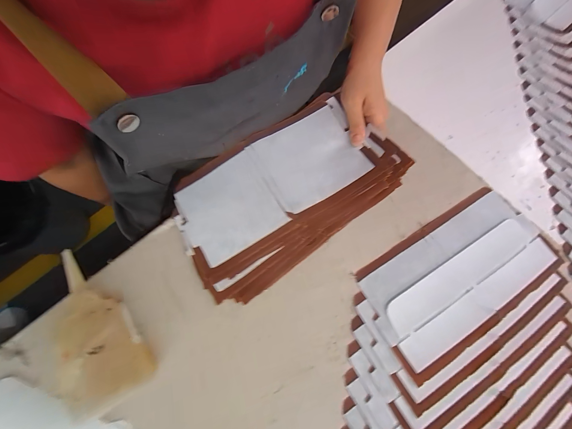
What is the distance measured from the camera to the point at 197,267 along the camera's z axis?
0.283 meters

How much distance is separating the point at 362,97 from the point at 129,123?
25.0cm

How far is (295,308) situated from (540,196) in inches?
14.34

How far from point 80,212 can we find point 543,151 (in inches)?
62.75

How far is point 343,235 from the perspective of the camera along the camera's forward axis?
1.028 feet

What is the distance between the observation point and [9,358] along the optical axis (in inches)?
10.18

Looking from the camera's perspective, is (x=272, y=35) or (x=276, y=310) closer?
(x=272, y=35)

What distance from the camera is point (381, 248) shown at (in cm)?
31.2

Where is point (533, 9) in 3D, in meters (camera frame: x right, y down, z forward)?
(0.431, -0.356, 0.433)

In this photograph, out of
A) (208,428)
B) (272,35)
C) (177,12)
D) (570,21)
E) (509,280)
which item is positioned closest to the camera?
(177,12)

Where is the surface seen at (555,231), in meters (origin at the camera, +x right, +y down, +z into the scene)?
(0.351, 0.023, 0.324)

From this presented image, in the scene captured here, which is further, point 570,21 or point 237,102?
point 570,21

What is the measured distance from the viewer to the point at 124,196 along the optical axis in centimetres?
40.2

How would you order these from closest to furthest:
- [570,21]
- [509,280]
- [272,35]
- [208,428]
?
[272,35]
[208,428]
[509,280]
[570,21]

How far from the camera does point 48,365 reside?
263mm

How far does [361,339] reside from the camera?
276mm

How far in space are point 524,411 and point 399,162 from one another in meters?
0.283

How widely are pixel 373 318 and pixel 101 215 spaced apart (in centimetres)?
121.8

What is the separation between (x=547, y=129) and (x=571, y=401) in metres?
0.350

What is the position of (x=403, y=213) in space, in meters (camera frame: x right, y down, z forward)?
(0.153, -0.001, 0.323)

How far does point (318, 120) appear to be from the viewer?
32.3 cm

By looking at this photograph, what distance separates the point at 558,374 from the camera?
0.267 metres

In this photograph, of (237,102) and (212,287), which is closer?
(237,102)
